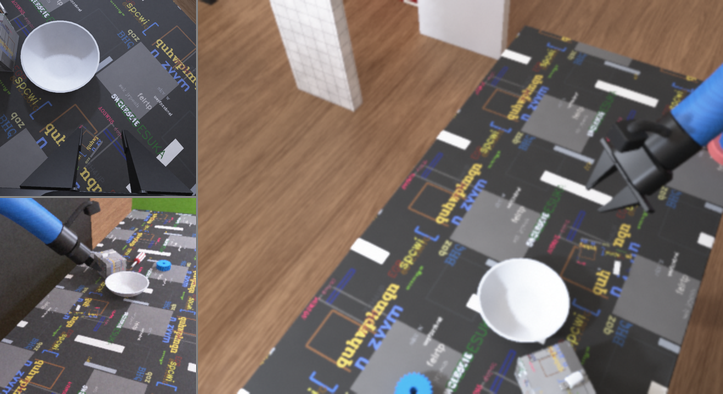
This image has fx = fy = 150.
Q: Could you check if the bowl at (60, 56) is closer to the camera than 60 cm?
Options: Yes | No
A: Yes
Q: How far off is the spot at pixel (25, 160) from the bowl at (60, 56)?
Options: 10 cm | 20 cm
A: 20 cm
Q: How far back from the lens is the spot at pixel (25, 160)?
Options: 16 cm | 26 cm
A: 26 cm
